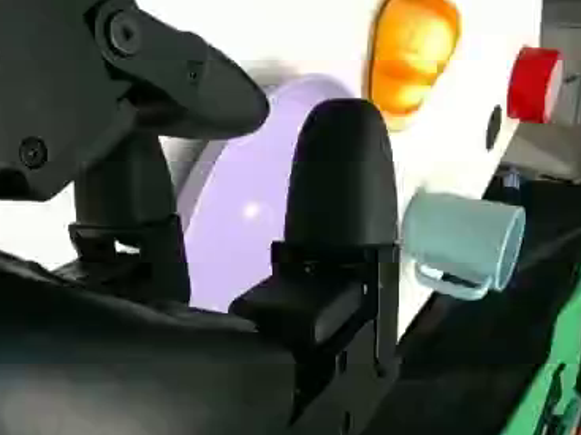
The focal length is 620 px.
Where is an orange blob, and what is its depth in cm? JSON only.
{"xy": [412, 48], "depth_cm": 42.7}
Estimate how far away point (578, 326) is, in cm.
122.7
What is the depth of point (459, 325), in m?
1.034
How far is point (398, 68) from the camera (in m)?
0.431
